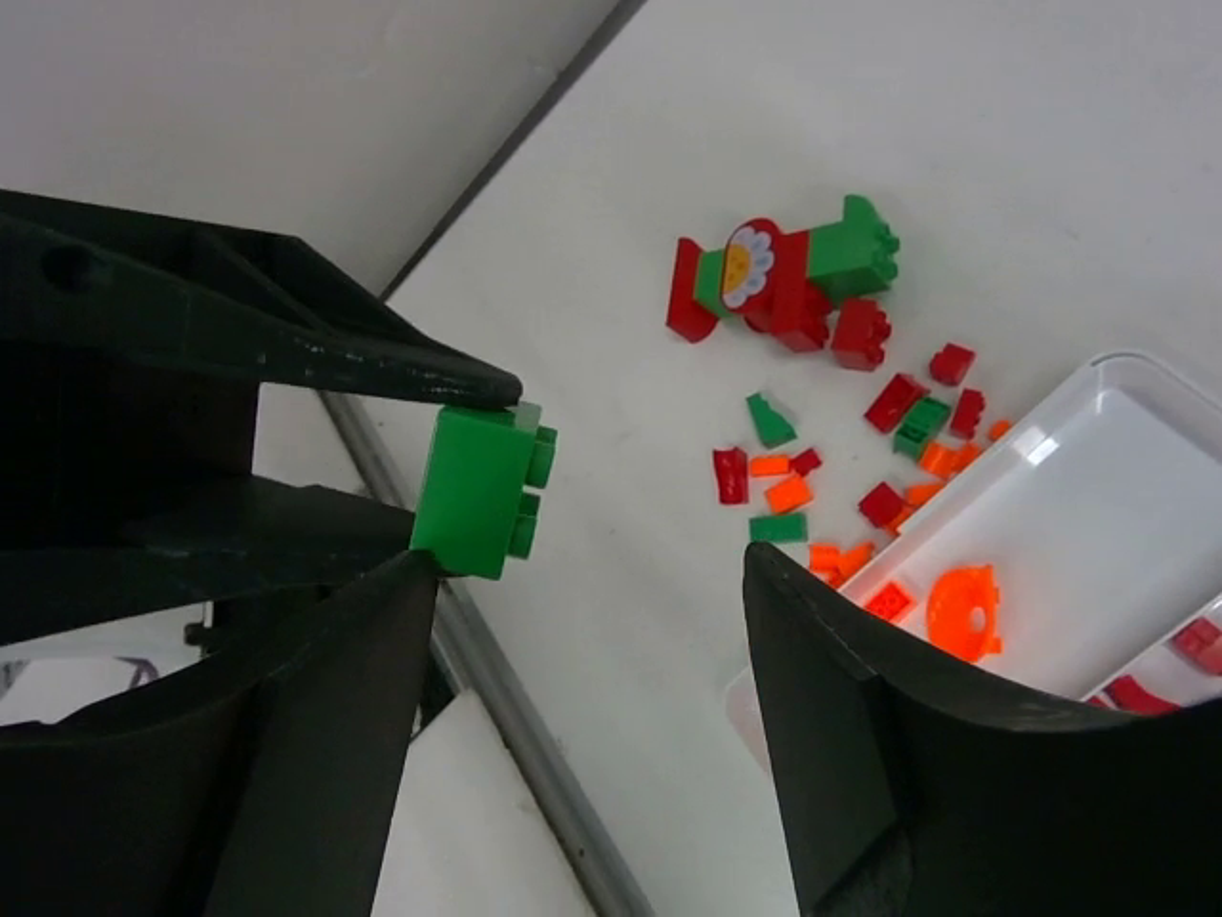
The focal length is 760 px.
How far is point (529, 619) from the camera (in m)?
0.52
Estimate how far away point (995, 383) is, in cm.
40.4
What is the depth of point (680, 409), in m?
0.50
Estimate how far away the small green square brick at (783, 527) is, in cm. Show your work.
Real span: about 3.2 cm
Endpoints: (751, 527), (806, 527)
Span in the image = 806 - 751 = 55 px
Depth = focal length * real span / span in the image = 760 * 3.2 / 55 = 44.2 cm
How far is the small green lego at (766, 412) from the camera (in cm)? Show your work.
Real span: about 3.4 cm
Endpoints: (757, 394), (782, 444)
Span in the image = sqrt((782 - 757)^2 + (444 - 394)^2) = 56 px
Depth = focal length * real span / span in the image = 760 * 3.4 / 56 = 46.1 cm
